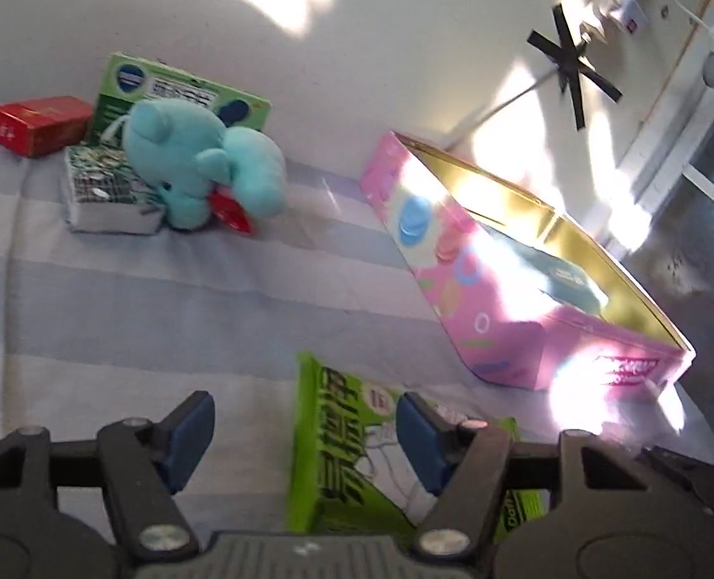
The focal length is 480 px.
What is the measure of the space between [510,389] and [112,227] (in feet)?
0.90

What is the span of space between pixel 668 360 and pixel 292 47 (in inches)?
18.24

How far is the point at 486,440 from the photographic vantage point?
9.5 centimetres

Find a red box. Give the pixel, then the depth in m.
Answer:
(39, 124), 0.256 m

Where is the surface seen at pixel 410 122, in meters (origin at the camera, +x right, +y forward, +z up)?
(0.064, 0.520, 0.190)

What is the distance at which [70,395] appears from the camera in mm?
157

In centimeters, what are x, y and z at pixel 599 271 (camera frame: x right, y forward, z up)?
(31.6, 56.0, 2.4)

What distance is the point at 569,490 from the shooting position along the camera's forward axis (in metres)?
0.07

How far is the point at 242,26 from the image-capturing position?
1.240 ft

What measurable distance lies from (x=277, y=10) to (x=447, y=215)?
0.24 m

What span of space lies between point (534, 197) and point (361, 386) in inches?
19.55

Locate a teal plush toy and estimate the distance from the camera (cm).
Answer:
(201,162), 24.0 cm

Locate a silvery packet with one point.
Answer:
(104, 194)

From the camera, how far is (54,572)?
0.04 m

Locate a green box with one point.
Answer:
(175, 93)

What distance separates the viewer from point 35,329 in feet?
0.56

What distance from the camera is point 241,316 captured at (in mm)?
243

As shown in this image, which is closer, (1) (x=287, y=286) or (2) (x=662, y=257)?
(1) (x=287, y=286)

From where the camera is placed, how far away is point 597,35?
498mm

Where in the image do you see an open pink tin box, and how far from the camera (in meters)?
(513, 277), 0.291 meters

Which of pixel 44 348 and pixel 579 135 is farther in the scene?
pixel 579 135

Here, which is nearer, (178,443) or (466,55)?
(178,443)
